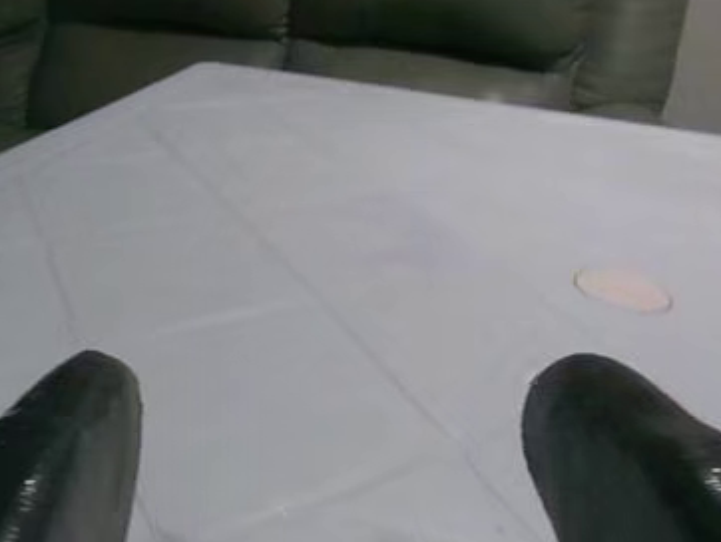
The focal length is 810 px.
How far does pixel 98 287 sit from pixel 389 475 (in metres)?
0.168

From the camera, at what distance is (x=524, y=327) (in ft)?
1.237

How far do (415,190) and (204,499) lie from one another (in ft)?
1.077

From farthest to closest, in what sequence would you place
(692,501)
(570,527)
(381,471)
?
(381,471), (570,527), (692,501)

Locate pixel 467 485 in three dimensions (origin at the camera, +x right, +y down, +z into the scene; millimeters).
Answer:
(35, 72, 268)

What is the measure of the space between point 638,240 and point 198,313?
0.932ft

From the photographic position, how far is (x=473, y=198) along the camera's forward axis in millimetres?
538

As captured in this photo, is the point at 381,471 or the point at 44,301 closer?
the point at 381,471

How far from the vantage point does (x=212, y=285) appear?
0.375m

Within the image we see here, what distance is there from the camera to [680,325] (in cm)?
40.2

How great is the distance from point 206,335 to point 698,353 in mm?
222

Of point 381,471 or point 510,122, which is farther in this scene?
point 510,122

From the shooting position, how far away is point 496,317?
38.4 centimetres

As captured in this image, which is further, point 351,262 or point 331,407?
point 351,262

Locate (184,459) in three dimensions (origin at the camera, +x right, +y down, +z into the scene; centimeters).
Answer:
(-5.9, 6.3, 26.0)

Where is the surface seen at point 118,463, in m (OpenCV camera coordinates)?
(-0.028, 0.022, 0.089)

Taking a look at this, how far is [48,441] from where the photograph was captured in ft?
0.233

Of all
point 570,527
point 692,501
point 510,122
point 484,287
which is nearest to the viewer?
point 692,501

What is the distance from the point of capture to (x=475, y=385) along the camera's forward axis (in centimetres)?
32.6

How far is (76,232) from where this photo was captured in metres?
0.409

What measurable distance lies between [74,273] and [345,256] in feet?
0.453

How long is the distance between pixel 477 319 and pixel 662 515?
308 mm

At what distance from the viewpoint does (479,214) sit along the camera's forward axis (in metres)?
0.509
